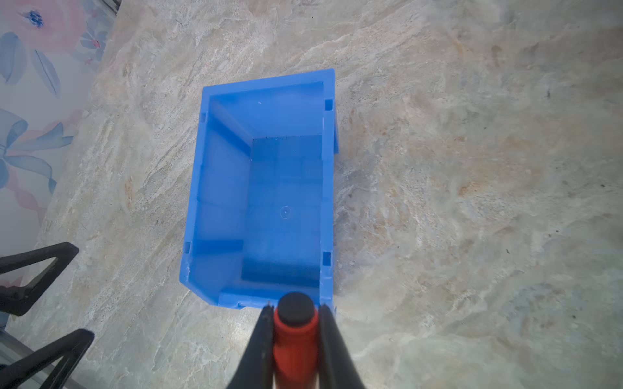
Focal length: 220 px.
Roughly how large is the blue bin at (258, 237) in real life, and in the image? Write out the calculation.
Real span ≈ 24.0 cm
Edge pixels: (255, 306), (264, 79)
Apparent span = √((264 - 255)² + (306 - 79)²) = 227 px
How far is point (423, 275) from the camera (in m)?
0.26
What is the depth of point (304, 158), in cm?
32.4
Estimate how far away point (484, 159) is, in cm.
26.8
